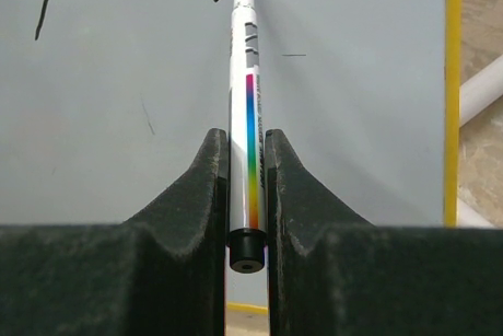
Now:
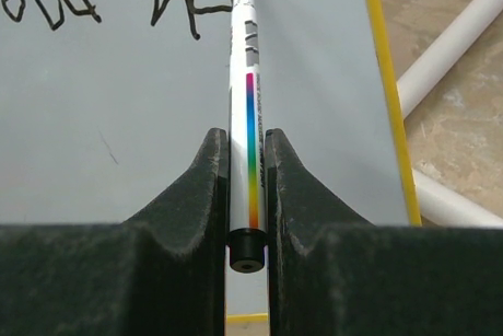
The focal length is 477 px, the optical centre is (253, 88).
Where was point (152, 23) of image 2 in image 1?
out of view
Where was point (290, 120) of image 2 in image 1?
[338, 122]
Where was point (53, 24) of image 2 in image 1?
out of view
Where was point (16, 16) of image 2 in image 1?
out of view
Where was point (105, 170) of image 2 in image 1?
[141, 138]
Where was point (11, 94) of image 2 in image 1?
[61, 47]
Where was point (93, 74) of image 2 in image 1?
[145, 41]
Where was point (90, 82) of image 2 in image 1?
[141, 48]
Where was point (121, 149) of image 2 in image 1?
[161, 120]
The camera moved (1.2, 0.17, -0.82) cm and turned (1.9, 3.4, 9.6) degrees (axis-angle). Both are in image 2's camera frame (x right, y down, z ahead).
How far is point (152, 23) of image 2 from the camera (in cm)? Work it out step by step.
In image 1: out of view, so can't triangulate
Depth by eye ~ 23.2 cm
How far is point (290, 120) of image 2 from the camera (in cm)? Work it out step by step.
In image 1: (338, 122)
Lens distortion: small
Corrected for the turn = (338, 122) rotated by (-1.9, -3.4, -9.6) degrees = (315, 125)
Parallax in x = 315 - 290 = 25 px
Pixels from centre = 315 - 253 = 62 px
Depth = (focal length * move right - pixels from centre * move ahead) / parallax = (477 * 1.2 - 62 * (-0.82)) / 25 = (572.4 - (-50.84)) / 25 = 623.24 / 25 = 24.9 cm
